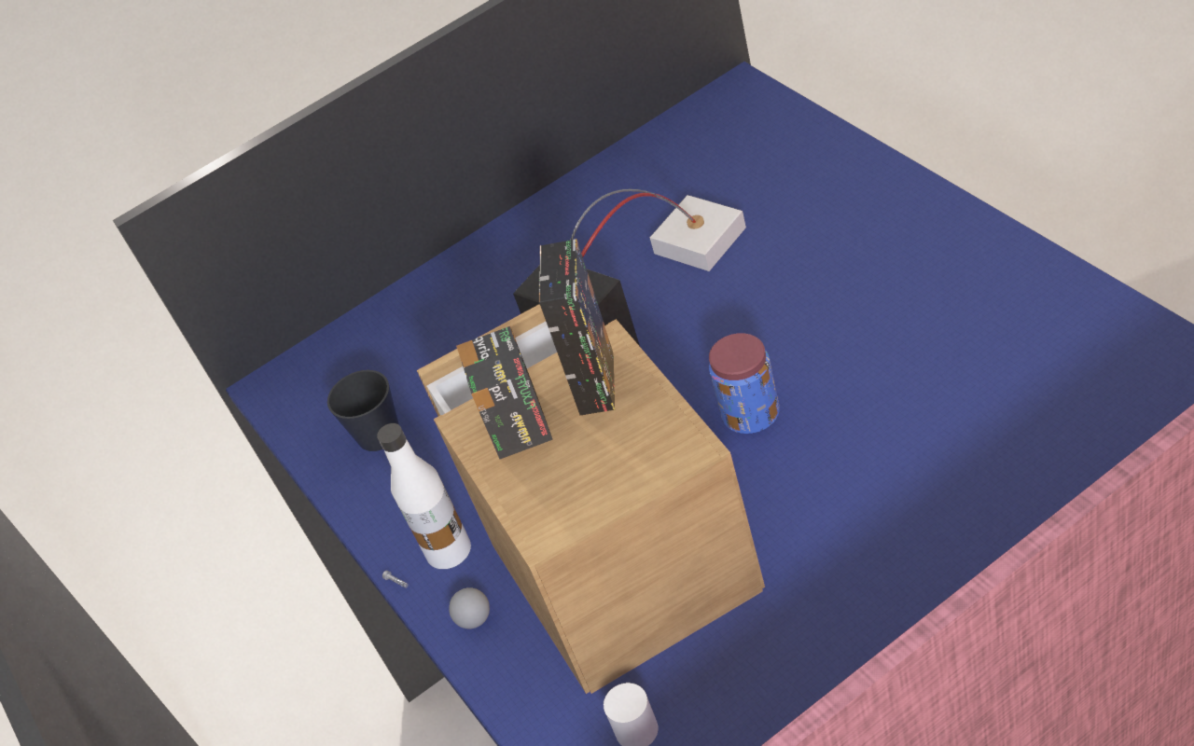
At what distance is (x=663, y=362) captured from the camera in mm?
2037

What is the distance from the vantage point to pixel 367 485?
2008mm

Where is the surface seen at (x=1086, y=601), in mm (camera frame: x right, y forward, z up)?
(487, 1481, -228)

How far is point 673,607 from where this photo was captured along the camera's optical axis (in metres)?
1.68

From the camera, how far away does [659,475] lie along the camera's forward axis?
1.57m

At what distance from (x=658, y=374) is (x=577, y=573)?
0.827 ft

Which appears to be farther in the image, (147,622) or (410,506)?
(147,622)

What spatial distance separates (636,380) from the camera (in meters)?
1.68

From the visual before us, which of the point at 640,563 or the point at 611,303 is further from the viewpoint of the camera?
the point at 611,303

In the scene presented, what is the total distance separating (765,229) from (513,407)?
2.338 feet

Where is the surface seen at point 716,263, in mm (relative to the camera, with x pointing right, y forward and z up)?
(173, 2148, 158)

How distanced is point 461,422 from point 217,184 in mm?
580

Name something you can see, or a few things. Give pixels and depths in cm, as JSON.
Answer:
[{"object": "box", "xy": [576, 326], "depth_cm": 155.9}, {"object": "ball", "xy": [469, 608], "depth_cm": 177.2}]

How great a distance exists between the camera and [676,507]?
5.182ft

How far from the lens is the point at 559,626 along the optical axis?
1.61 meters

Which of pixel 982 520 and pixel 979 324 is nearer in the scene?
pixel 982 520

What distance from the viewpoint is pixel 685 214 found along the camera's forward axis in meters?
2.13

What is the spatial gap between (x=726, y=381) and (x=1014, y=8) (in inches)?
95.34
